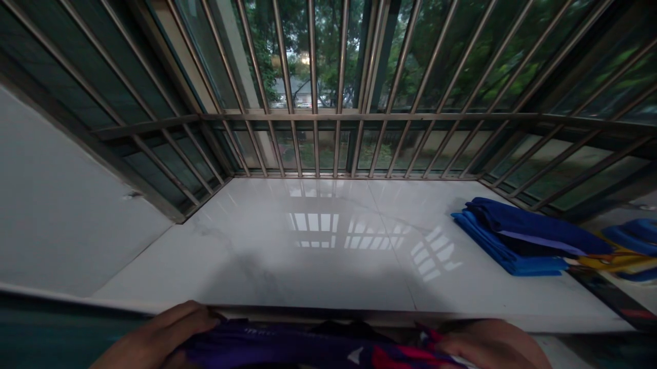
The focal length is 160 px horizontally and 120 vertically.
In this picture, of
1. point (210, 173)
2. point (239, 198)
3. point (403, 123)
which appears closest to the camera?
point (403, 123)

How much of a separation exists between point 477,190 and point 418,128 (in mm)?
598

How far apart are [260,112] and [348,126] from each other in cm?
40.4

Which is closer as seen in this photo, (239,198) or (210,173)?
(210,173)

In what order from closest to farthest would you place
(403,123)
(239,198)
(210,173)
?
1. (403,123)
2. (210,173)
3. (239,198)

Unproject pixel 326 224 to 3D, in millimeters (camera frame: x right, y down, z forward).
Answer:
(25, 496, 1335)

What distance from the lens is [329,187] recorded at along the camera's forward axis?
101.0 centimetres

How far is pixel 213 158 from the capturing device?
822mm

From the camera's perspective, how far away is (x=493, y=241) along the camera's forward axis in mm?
494

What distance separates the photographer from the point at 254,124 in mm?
748

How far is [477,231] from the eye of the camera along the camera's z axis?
53.9cm

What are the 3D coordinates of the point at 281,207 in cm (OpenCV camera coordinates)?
(-31.4, 28.0, 118.4)

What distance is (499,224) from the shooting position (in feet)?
1.508

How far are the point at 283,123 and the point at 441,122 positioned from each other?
28.81 inches

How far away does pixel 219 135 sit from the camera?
0.825 m

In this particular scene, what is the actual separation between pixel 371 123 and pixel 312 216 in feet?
3.171

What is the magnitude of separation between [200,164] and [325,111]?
2.127 ft

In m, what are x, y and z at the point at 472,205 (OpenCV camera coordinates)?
(0.584, 0.138, 0.626)

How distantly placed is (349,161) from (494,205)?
62.1 cm

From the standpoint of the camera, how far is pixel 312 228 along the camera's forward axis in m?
1.406

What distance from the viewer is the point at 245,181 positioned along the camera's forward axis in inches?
38.14

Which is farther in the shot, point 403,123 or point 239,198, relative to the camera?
point 239,198
